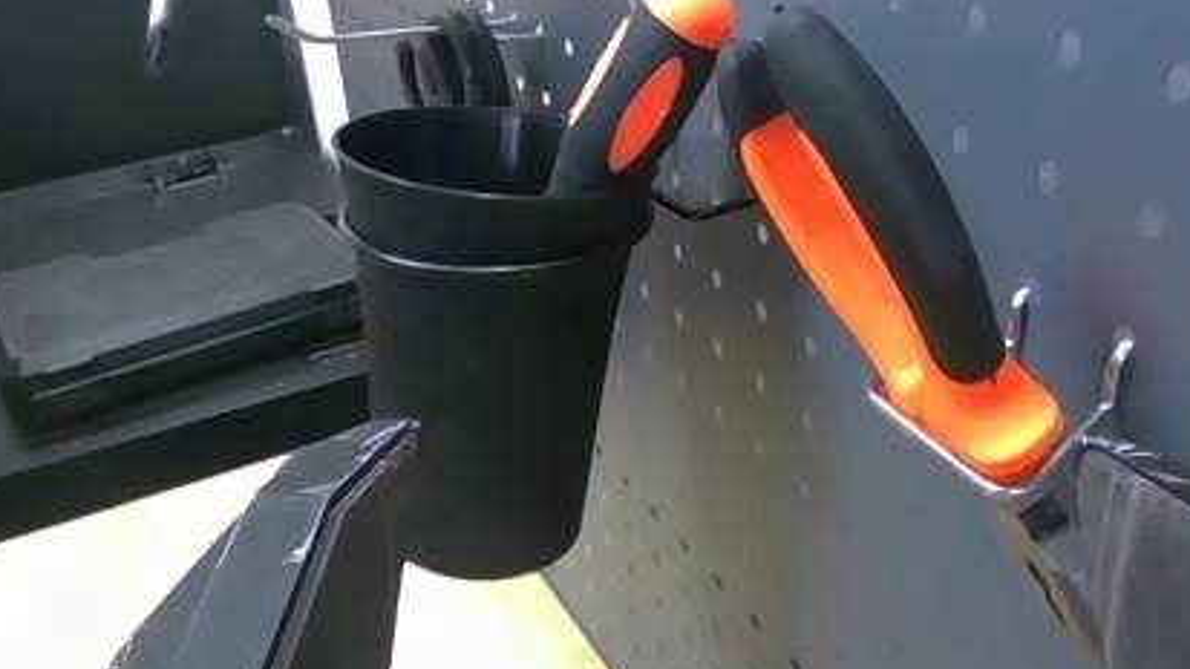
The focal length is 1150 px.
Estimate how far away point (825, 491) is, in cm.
32.7
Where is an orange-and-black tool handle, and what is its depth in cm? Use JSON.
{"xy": [652, 73], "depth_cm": 25.9}
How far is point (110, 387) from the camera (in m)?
0.952
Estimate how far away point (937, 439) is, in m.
0.207
